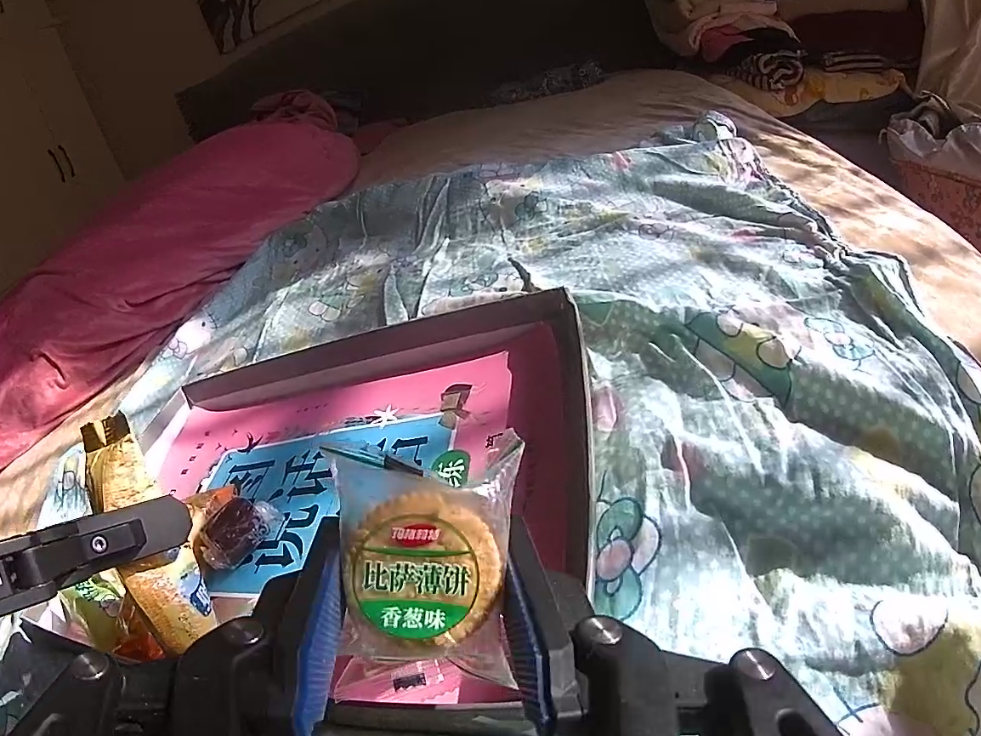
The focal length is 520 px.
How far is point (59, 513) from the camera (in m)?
0.374
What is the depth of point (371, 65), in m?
1.825
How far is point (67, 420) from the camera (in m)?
0.584
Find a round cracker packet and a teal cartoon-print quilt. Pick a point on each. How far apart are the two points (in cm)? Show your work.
Round cracker packet: pixel (423, 544), depth ≈ 10.3 cm
Teal cartoon-print quilt: pixel (820, 486), depth ≈ 14.8 cm
Gap in the image plane ≈ 14.4 cm
Depth gap = 14.8 − 10.3 = 4.5 cm
Distance = √(gap in the image plane² + depth gap²) = √(14.4² + 4.5²) = 15.1 cm
